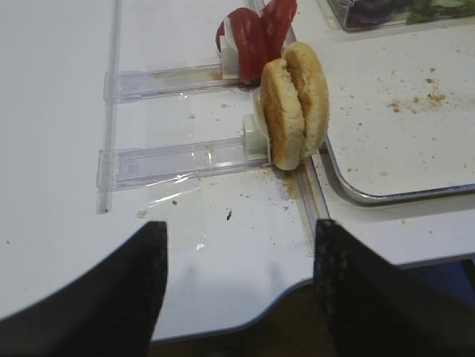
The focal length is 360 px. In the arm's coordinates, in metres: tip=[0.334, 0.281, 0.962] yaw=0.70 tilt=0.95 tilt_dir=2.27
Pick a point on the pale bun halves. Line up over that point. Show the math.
Pale bun halves: pixel (295, 103)
Spot straight below the gripper: (238, 325)
Gap right in the image ~ 0.039 m
Gap up in the image ~ 0.129 m
Image right, in the arm's axes = (cos(yaw), sin(yaw)) = (cos(0.70), sin(0.70)) = (0.765, 0.644)
Image up, in the arm's axes = (-sin(yaw), cos(yaw)) = (-0.644, 0.765)
Move = gap right * image right + gap up * image up = 0.039 * (0.765, 0.644) + 0.129 * (-0.644, 0.765) = (-0.053, 0.124) m
Target = tip + move = (0.334, 0.281) + (-0.053, 0.124) = (0.281, 0.405) m
Distance to move = sqrt((-0.053)**2 + 0.124**2) = 0.135 m
Already lined up (within 0.02 m)? 0.135 >= 0.02, so no
